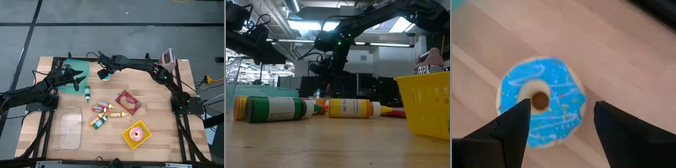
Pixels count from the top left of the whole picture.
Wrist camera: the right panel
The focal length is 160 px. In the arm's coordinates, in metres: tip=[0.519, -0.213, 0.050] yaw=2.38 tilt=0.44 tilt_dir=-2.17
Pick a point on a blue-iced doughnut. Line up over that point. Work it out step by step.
Blue-iced doughnut: at (541, 100)
Where the gripper would land: (563, 102)
Gap right in the picture ≈ -0.020 m
Gap up in the picture ≈ 0.001 m
Picture right, in the arm's axes = (cos(yaw), sin(yaw)) = (cos(2.38), sin(2.38)) = (-0.724, 0.690)
Picture up, in the arm's axes = (-sin(yaw), cos(yaw)) = (-0.690, -0.724)
Move = gap right × picture right + gap up × picture up = -0.020 × (-0.724, 0.690) + 0.001 × (-0.690, -0.724) = (0.014, -0.015) m
Target = tip + move = (0.519, -0.213) + (0.014, -0.015) = (0.533, -0.228) m
Length of the move = √(0.014² + (-0.015)²) = 0.021 m
Lined up before moving (within 0.02 m)? 0.021 ≥ 0.02, so no
